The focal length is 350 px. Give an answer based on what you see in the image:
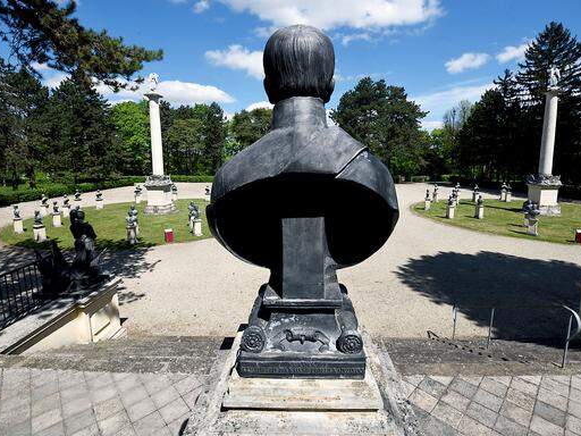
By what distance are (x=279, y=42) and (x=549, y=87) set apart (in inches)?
1104

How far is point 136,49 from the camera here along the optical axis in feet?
32.7

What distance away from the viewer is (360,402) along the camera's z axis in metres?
2.31

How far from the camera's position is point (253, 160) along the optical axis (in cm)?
224

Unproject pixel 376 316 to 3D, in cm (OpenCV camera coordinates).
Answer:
(208, 238, 842)

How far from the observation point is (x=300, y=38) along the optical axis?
93.5 inches

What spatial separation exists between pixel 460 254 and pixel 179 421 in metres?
12.5

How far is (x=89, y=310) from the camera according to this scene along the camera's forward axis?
22.3 feet

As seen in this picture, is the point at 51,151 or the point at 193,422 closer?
the point at 193,422

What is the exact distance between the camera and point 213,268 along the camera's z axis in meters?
12.2

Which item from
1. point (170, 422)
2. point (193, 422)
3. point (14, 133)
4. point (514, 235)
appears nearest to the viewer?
point (193, 422)

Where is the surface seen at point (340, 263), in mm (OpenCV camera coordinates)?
(395, 358, 2707)

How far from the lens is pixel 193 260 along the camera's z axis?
13170 millimetres

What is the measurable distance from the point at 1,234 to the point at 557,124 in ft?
152

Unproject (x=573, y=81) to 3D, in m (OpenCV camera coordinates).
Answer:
(27.19, -13.13, 32.93)

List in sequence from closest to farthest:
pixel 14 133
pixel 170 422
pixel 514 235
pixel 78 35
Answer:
pixel 170 422 < pixel 78 35 < pixel 514 235 < pixel 14 133

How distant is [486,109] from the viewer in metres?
43.7

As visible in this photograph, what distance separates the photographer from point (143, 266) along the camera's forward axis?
41.2 ft

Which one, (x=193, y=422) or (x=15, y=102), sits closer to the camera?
(x=193, y=422)

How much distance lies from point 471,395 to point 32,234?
2036 centimetres

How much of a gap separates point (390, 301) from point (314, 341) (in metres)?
7.46

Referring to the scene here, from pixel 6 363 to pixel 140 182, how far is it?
46.1m

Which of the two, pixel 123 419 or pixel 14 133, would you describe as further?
pixel 14 133
